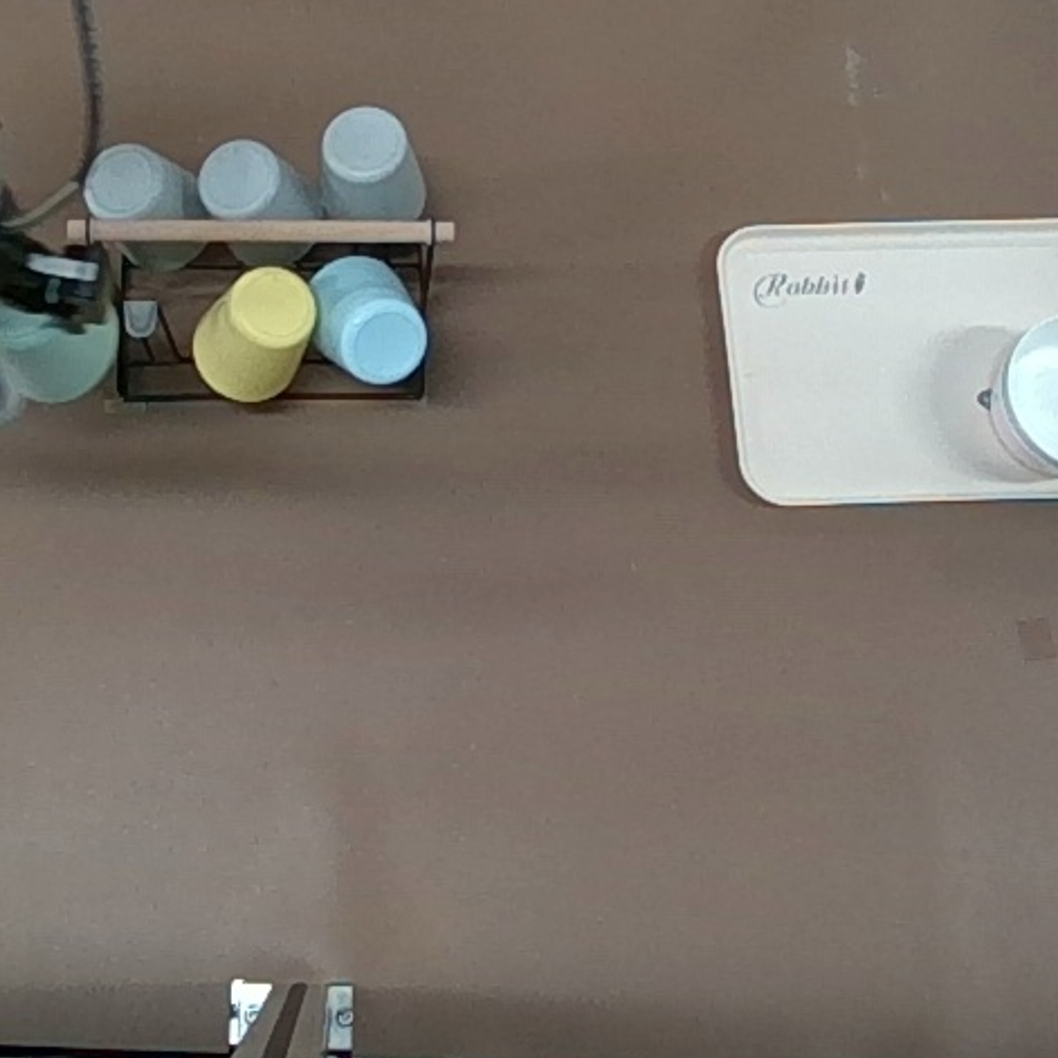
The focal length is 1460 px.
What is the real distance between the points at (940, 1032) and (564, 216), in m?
0.624
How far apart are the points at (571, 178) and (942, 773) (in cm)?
51.1
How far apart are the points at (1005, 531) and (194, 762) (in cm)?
61.2
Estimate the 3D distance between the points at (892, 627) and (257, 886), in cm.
48.5
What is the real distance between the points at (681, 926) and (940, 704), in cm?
24.2
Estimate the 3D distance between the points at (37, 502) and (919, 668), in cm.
64.6
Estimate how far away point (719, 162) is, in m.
1.172
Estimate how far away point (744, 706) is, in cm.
103.3
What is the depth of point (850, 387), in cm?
110.6
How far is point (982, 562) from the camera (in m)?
1.065
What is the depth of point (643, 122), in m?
1.186
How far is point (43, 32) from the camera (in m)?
1.213
